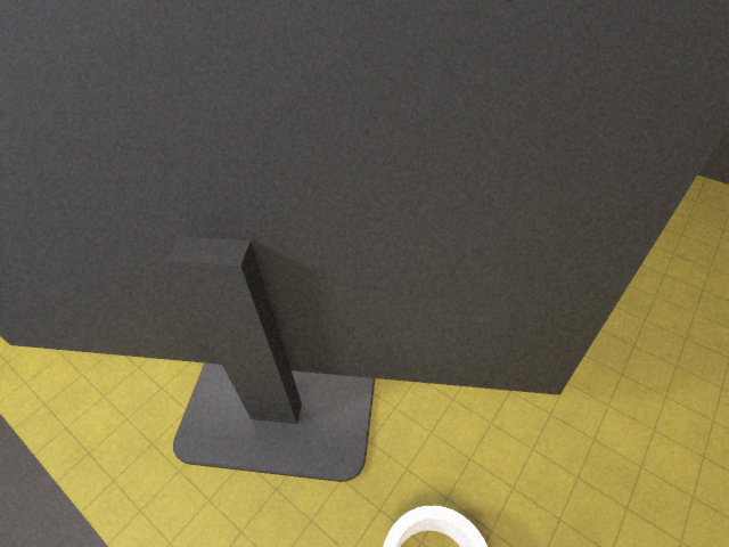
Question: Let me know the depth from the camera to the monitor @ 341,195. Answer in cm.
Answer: 29.3

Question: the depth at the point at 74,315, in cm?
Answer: 44.7

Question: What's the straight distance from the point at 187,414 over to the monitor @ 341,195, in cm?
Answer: 37.6

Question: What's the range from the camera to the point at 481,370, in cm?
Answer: 43.4

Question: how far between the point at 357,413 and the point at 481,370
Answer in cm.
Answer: 16.6

